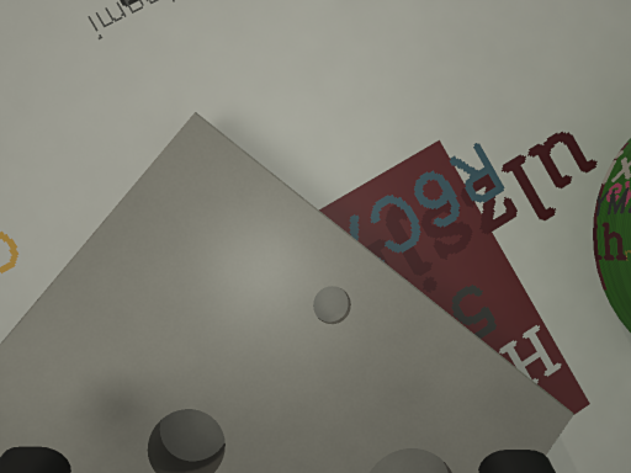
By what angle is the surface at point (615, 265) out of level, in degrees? 89°
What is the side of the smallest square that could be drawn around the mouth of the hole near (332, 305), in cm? 1 cm
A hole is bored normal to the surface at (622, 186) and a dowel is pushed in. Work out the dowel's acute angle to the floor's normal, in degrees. 89°
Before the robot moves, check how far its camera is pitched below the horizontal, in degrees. 83°
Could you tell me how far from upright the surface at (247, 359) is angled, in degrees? 90°
